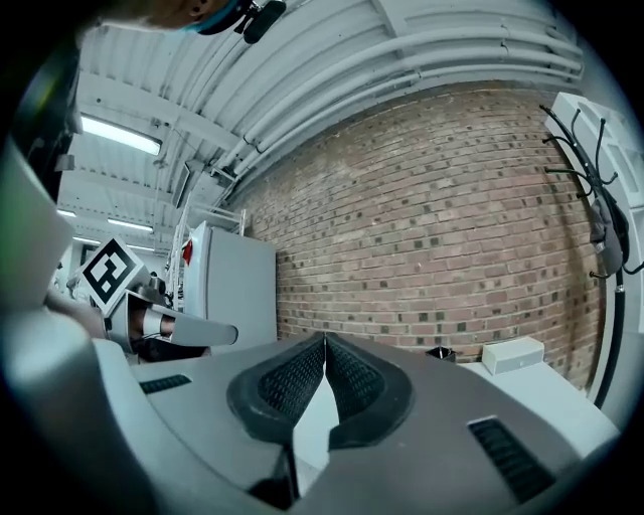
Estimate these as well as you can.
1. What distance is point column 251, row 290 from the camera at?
approximately 922 millimeters
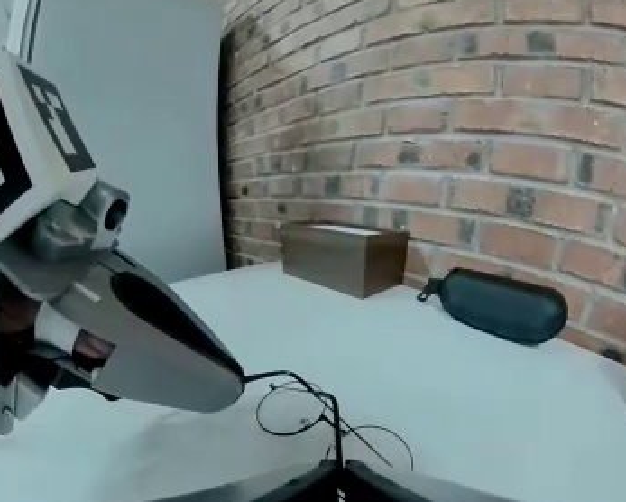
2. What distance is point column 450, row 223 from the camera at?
approximately 413 millimeters
